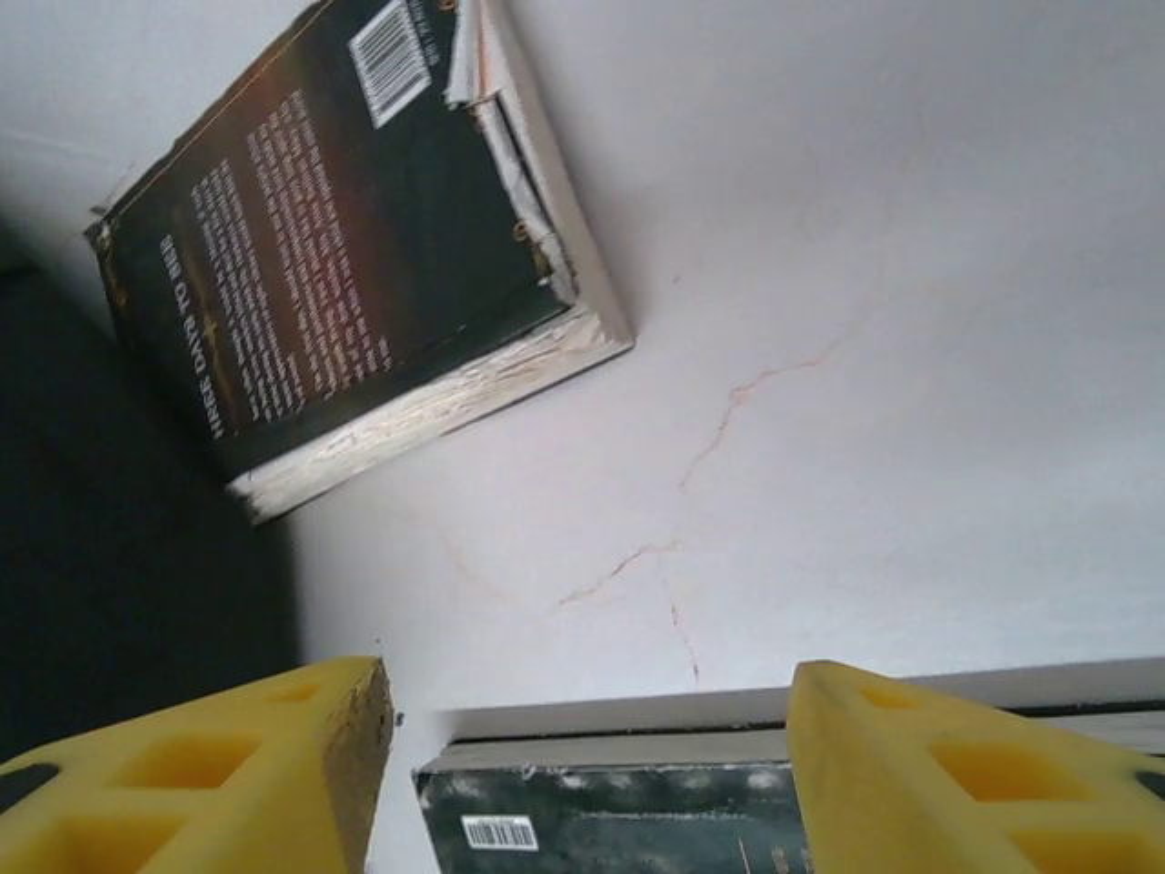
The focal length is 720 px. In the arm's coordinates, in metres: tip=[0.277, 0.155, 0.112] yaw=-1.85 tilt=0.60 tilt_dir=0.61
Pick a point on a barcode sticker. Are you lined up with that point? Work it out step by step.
Barcode sticker: pixel (386, 50)
Where the gripper would land if lowered straight down: (773, 536)
Gap right in the image ≈ -0.111 m
Gap up in the image ≈ 0.134 m
Image right, in the arm's axes = (cos(yaw), sin(yaw)) = (cos(-1.85), sin(-1.85)) = (-0.276, -0.961)
Image up, in the arm's axes = (-sin(yaw), cos(yaw)) = (0.961, -0.276)
Move = gap right * image right + gap up * image up = -0.111 * (-0.276, -0.961) + 0.134 * (0.961, -0.276) = (0.159, 0.070) m
Target = tip + move = (0.277, 0.155) + (0.159, 0.070) = (0.436, 0.225) m
Distance to move = sqrt(0.159^2 + 0.070^2) = 0.174 m
Lined up (within 0.02 m)? 0.174 >= 0.02, so no
